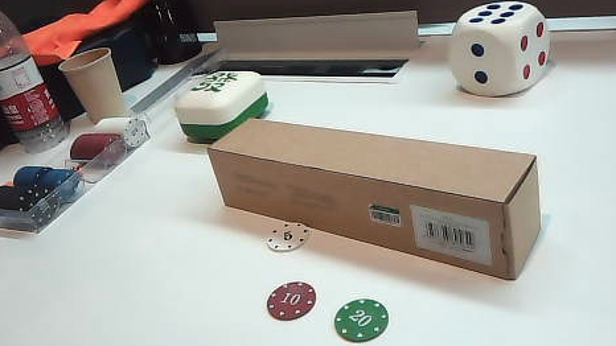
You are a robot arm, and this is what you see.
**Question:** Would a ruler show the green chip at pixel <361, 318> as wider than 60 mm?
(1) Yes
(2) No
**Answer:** 2

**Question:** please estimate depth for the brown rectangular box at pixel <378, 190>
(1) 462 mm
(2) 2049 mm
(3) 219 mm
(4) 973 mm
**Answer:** 1

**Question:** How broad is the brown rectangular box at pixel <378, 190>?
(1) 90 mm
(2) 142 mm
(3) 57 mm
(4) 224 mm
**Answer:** 1

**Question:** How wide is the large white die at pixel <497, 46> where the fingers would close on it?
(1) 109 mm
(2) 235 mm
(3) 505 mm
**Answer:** 1

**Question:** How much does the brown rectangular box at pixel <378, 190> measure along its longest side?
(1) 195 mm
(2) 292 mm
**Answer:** 2

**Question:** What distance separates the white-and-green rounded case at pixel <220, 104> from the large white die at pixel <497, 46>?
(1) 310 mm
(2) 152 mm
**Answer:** 1

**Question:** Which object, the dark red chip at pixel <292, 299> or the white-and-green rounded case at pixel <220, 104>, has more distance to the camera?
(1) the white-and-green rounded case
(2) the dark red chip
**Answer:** 1

